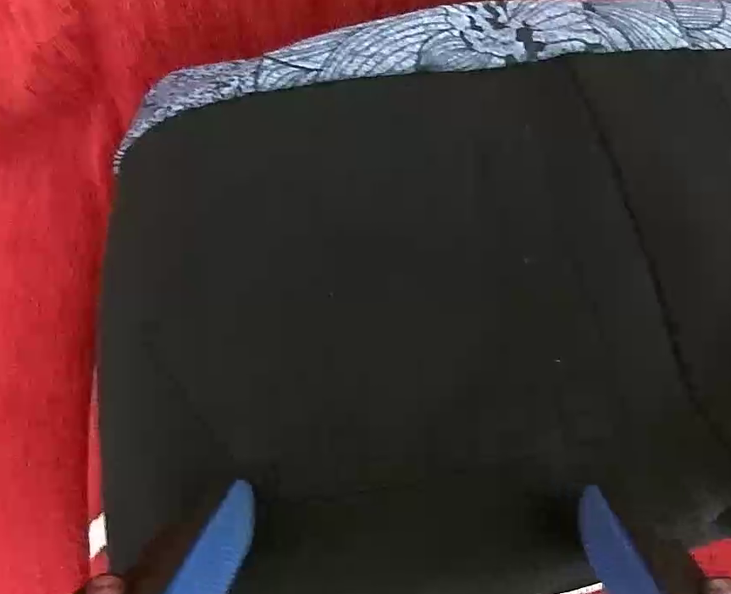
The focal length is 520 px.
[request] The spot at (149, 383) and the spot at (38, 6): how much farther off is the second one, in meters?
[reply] That's about 0.042 metres.
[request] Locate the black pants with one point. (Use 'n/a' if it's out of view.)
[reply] (452, 309)
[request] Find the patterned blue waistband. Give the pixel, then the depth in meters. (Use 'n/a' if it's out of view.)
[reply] (495, 30), 0.162 metres
